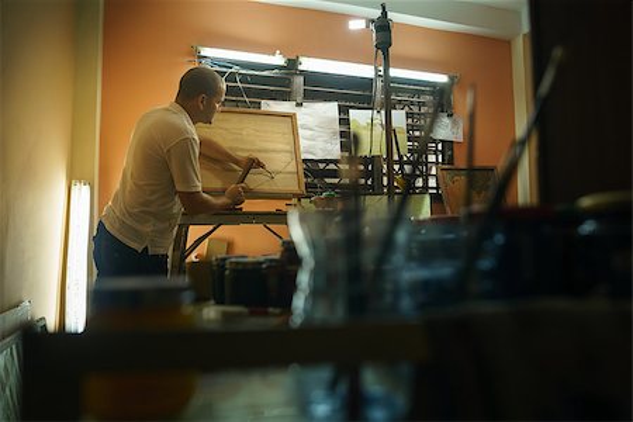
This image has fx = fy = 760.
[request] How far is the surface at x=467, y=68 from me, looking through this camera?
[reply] about 6833 mm
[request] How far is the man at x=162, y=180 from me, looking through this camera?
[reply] about 3880 mm
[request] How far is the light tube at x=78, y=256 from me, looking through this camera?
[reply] about 4916 mm
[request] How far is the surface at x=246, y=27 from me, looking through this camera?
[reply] about 5911 mm
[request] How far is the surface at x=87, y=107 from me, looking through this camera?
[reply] about 5307 mm
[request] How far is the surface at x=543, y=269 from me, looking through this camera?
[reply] about 1963 mm
